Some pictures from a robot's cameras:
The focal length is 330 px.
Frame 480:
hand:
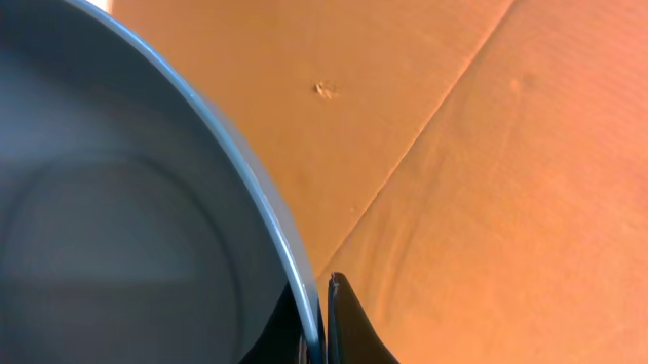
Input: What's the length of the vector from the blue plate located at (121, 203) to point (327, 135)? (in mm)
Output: 273
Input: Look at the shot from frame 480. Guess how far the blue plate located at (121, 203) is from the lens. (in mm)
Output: 121
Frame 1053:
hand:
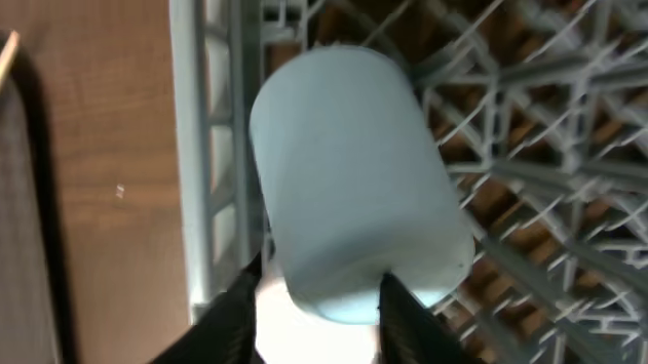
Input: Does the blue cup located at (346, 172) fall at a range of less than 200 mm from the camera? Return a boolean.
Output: True
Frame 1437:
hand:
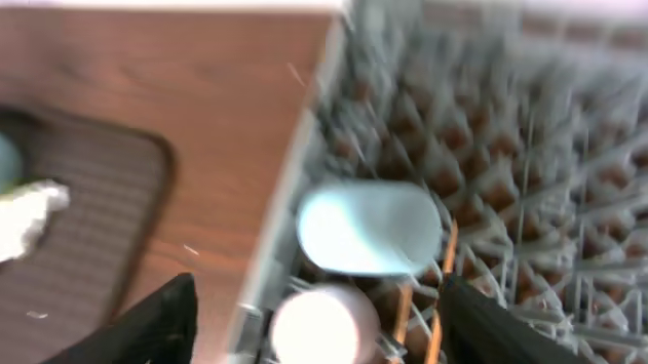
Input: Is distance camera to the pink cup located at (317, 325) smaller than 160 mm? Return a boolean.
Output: False
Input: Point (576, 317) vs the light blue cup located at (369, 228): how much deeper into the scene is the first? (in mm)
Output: 80
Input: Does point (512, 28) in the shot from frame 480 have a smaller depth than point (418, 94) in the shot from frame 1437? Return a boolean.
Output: True
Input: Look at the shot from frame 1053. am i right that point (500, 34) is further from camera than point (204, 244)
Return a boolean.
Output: True
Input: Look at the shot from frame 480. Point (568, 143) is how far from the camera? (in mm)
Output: 298
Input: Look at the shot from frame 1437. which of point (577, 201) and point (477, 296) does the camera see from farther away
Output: point (577, 201)
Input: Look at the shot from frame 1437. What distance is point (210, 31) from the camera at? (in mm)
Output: 443
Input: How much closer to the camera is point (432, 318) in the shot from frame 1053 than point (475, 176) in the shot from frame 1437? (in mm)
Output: 280
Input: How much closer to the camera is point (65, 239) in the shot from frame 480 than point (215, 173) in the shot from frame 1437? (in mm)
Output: 250
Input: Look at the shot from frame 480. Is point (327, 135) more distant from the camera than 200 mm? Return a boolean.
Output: True
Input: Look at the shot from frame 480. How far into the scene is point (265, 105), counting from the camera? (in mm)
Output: 388
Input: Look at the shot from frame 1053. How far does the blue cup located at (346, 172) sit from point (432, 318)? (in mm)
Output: 49
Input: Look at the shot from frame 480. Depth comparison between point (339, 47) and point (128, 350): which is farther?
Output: point (339, 47)
